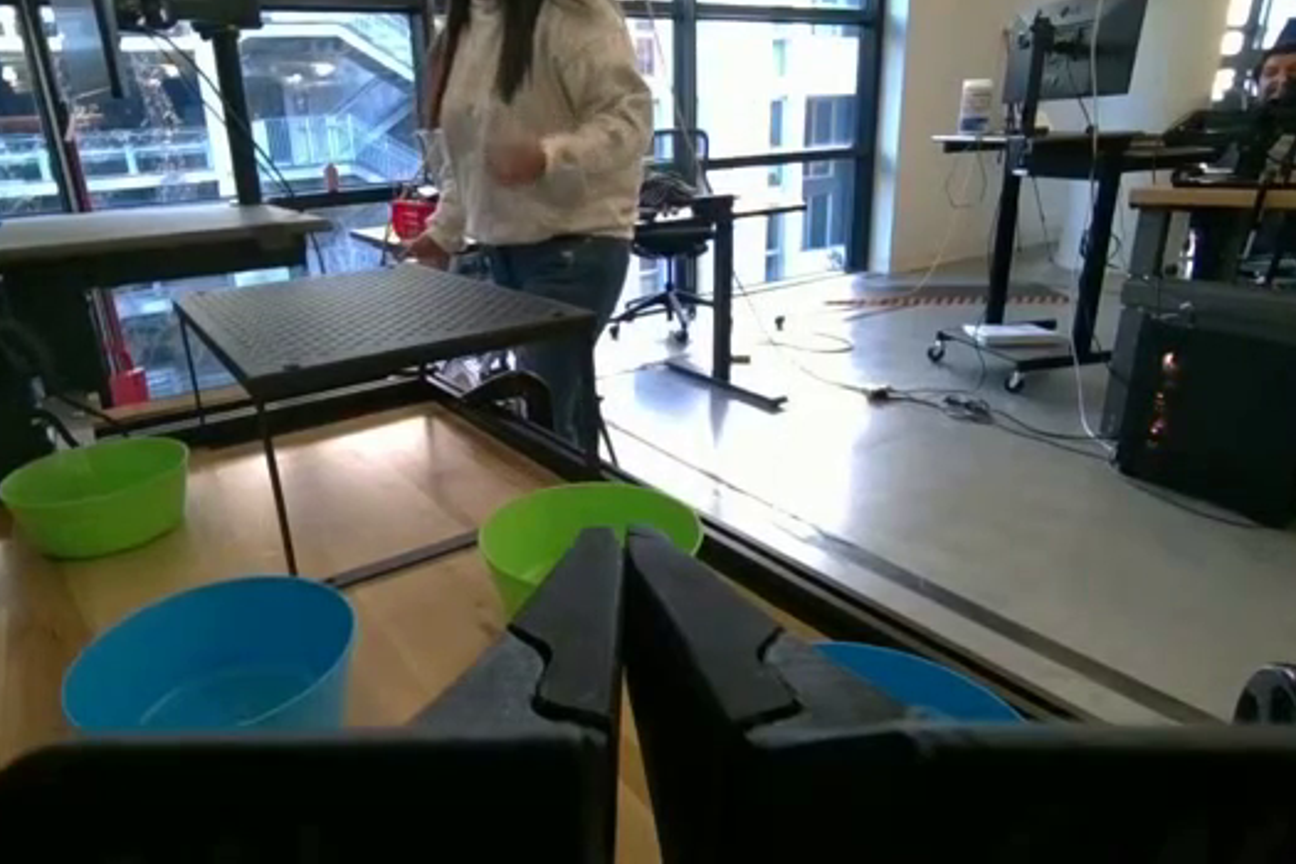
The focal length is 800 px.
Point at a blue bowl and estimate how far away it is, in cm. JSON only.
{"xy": [225, 657], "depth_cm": 39.5}
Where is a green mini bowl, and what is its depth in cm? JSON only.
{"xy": [72, 519], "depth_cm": 51.3}
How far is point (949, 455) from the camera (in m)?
2.819
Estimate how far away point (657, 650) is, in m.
0.079
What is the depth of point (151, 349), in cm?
307.6
